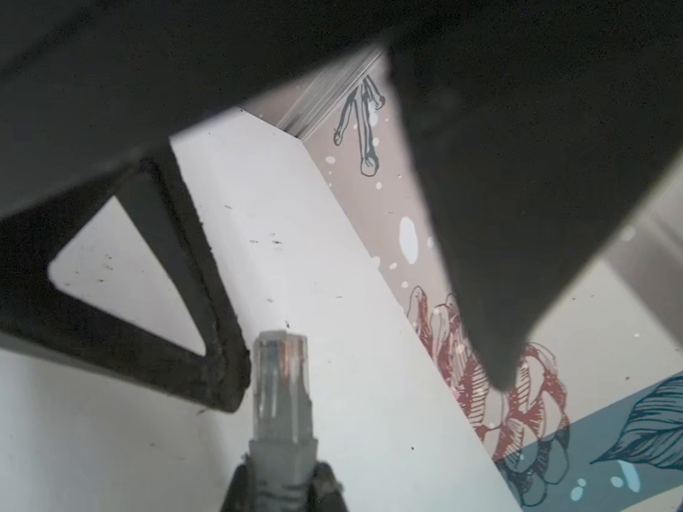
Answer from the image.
**Distance from the spot at 635,358 to the spot at 275,473? Measure in inches. Digits only.**
20.9

**Could you estimate how far the spot at 275,473 is from the camera? Measure in inches. Digits only.**
3.3

**distance camera the spot at 409,203
Measure in inches. Digits only.**
24.9

